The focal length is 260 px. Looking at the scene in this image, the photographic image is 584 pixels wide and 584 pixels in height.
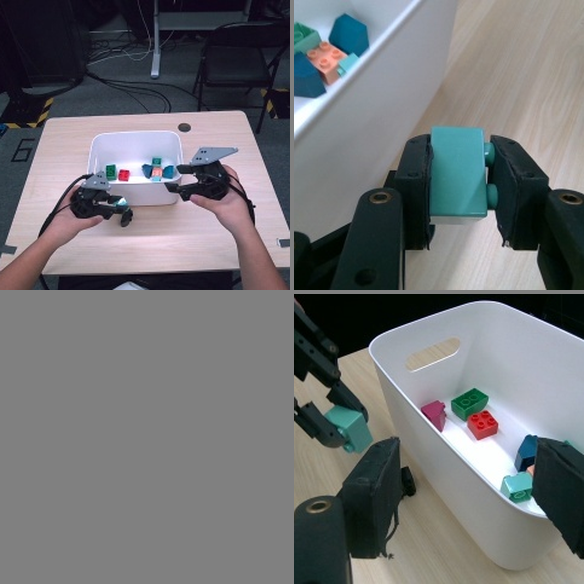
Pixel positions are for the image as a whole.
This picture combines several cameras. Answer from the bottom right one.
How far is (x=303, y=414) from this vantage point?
0.629 ft

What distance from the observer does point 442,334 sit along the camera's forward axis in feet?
1.078

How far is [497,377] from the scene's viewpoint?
1.248 ft

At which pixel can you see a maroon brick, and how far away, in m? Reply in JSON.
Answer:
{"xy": [433, 414], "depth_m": 0.362}

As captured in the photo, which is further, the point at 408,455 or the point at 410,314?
the point at 410,314

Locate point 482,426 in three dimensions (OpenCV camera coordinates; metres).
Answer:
(0.059, -0.017, 0.351)

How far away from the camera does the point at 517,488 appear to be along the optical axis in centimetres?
28.1

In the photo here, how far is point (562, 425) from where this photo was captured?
0.321 metres

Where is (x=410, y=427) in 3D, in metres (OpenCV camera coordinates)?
(-0.027, -0.011, 0.256)

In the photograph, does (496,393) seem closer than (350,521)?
No

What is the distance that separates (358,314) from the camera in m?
0.873

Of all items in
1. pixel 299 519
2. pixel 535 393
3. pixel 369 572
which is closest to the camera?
pixel 299 519

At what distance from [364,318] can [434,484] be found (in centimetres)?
80.4

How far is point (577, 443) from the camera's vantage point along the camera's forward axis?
0.311 meters

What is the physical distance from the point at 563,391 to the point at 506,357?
92 millimetres

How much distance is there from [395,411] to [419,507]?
0.381ft

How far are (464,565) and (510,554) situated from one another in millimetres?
77

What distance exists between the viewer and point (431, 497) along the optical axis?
1.045 ft
